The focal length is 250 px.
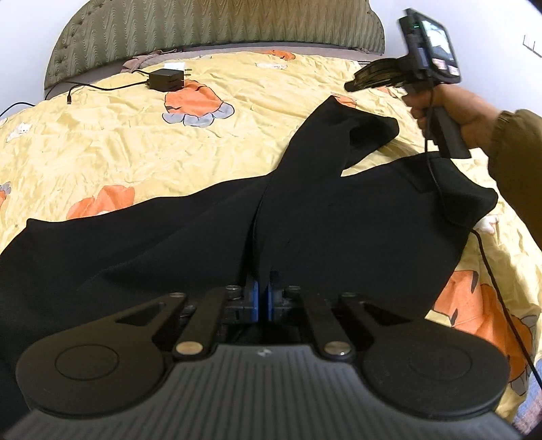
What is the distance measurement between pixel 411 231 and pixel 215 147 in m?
0.220

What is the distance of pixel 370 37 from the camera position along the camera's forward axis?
138.6 centimetres

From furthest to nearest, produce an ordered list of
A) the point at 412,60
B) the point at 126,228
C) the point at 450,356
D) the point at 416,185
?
1. the point at 416,185
2. the point at 412,60
3. the point at 126,228
4. the point at 450,356

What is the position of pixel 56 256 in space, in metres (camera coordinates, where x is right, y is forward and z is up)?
(-0.161, 0.146, -0.032)

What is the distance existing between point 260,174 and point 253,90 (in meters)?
0.241

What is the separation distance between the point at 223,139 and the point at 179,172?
7.6 centimetres

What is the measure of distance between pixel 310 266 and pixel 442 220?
172 mm

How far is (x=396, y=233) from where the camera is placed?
0.195 meters

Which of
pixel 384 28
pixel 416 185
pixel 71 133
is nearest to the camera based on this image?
pixel 416 185

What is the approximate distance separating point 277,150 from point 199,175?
9.6cm

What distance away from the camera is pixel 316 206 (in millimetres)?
200

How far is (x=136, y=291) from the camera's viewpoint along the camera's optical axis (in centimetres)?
13.8

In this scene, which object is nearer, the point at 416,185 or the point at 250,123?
the point at 416,185

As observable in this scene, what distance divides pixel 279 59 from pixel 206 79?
11.51 inches

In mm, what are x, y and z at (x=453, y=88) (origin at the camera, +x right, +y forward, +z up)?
(217, 201, 145)

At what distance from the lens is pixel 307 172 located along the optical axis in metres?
0.225

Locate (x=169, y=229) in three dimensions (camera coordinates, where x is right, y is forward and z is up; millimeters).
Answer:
(-69, 177, -10)

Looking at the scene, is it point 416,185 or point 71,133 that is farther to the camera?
point 71,133

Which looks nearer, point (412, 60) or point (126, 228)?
point (126, 228)

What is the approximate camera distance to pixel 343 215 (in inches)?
7.82

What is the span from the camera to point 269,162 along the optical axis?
0.261m

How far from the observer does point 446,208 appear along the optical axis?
23.5cm

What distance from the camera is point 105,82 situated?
17.43 inches
